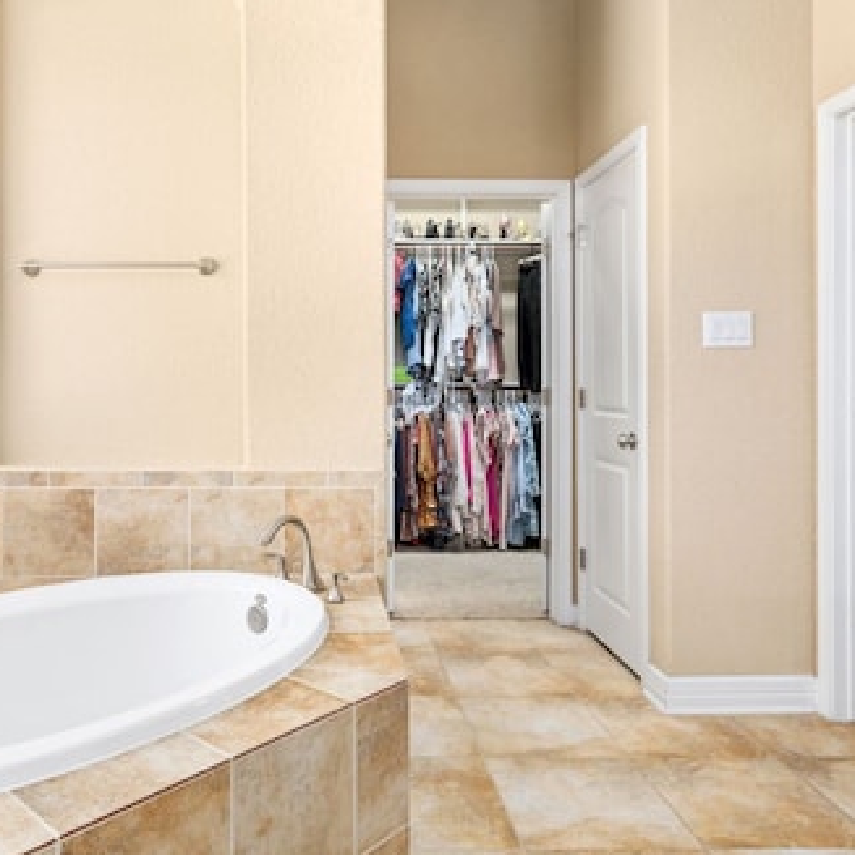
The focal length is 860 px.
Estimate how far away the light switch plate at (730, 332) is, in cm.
260.9
